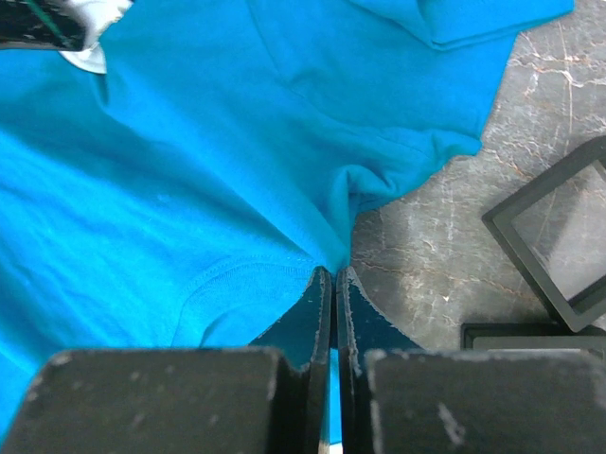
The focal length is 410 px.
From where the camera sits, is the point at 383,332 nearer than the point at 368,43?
Yes

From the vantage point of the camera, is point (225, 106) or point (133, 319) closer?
point (225, 106)

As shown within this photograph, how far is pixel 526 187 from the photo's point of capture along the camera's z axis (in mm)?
193

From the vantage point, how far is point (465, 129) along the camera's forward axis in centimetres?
19.9

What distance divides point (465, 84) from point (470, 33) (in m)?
0.02

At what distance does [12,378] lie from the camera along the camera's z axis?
24.5 centimetres

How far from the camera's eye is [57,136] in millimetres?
228

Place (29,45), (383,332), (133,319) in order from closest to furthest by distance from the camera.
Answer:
(383,332) < (29,45) < (133,319)

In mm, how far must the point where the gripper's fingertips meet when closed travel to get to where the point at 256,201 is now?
67

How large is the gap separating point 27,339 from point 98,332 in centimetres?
3.9

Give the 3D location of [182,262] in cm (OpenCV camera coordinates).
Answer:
(-6.3, 1.9, 22.2)

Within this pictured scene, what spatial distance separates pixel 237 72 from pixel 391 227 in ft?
0.37

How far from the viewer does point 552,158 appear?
0.653ft

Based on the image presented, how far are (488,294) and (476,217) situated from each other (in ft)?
0.14

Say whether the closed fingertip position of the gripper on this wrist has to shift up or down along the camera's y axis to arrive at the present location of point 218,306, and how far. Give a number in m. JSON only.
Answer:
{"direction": "down", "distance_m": 0.025}

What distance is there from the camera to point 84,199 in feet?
0.74

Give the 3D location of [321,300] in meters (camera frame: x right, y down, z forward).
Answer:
(0.005, 0.019, 0.108)

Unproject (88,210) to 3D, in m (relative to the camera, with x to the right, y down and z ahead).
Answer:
(-0.113, -0.009, 0.228)

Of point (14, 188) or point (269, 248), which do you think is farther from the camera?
point (14, 188)

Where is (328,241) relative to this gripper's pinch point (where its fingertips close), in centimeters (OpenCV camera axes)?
(0.0, -1.1, 3.5)

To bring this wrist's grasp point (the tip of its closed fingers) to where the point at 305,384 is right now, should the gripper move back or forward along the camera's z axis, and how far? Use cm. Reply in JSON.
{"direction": "back", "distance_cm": 10.3}

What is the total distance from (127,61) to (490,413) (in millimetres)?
222

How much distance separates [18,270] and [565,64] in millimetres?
315

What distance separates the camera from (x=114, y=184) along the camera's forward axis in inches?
8.45

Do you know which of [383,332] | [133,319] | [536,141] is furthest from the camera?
[133,319]

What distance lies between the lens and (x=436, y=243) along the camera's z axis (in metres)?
0.21

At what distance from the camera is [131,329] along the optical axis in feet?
0.77
